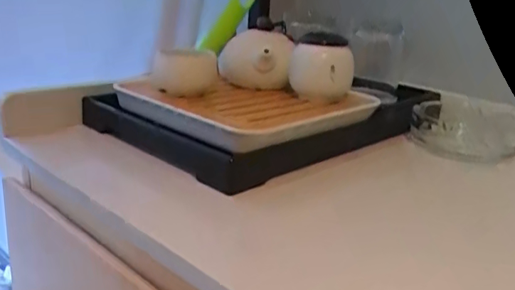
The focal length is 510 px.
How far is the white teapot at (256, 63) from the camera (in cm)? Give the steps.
Opposite edges: (218, 58), (290, 58)
Real size ≈ 7.8 cm
Apparent size = 290 - 218 = 72 px
Distance = focal length × real size / apparent size = 510 × 7.8 / 72 = 55.2 cm
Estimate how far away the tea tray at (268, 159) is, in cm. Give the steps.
Opposite edges: (82, 121), (440, 99)
Real size ≈ 38.6 cm
Apparent size = √((440 - 82)² + (121 - 99)²) = 359 px
Distance = focal length × real size / apparent size = 510 × 38.6 / 359 = 54.8 cm
